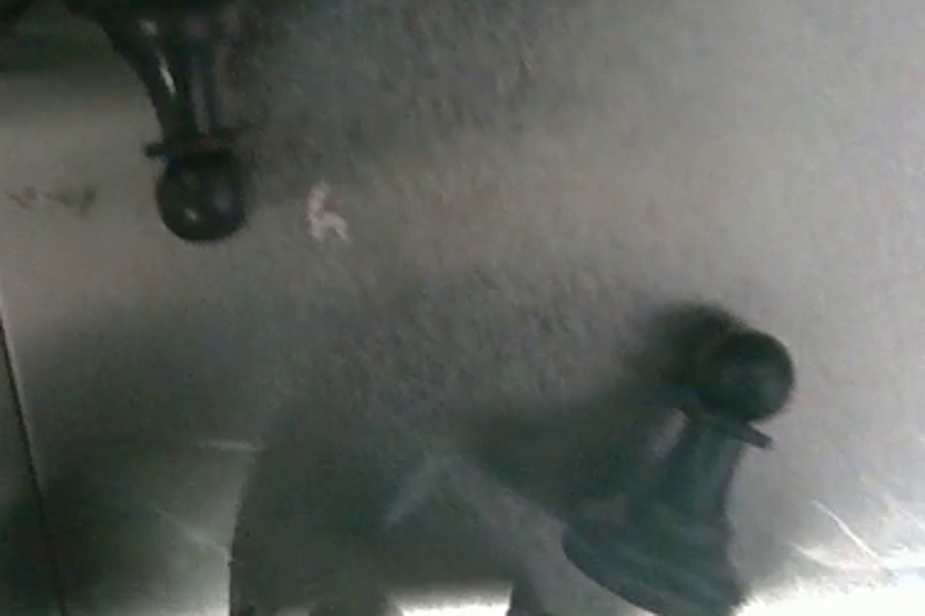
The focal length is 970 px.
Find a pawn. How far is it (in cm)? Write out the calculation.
Position in the image: (664, 562)
Edges: (631, 602), (792, 376)
Span in the image = √((792 − 631)² + (602 − 376)²) = 277 px
Actual span ≈ 2.4 cm
Distance = focal length × actual span / span in the image = 970 × 2.4 / 277 = 8.4 cm
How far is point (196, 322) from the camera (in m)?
0.093
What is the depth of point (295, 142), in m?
0.087
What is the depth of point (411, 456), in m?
0.093
